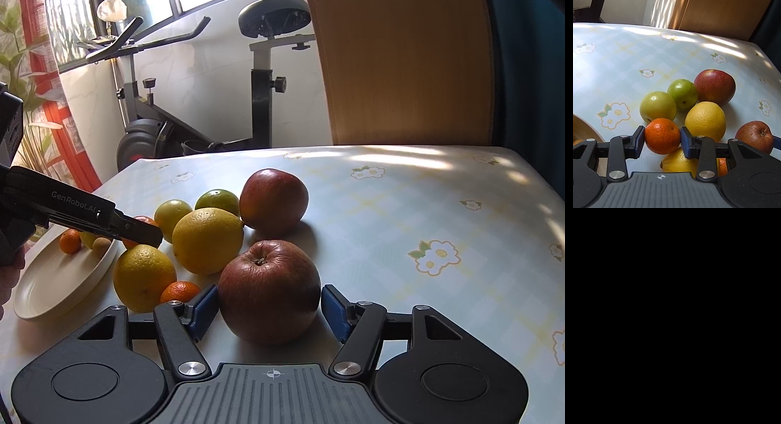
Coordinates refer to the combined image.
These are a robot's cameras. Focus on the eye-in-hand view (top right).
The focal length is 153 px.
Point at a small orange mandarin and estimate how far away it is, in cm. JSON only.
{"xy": [662, 137], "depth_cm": 12.9}
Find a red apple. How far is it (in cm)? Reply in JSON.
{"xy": [715, 87], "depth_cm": 21.8}
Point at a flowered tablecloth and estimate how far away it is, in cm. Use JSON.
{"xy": [593, 69], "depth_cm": 24.1}
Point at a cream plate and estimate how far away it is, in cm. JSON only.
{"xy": [587, 125], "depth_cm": 15.4}
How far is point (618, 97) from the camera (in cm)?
22.0
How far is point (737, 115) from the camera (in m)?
0.256
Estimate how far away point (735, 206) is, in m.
0.040
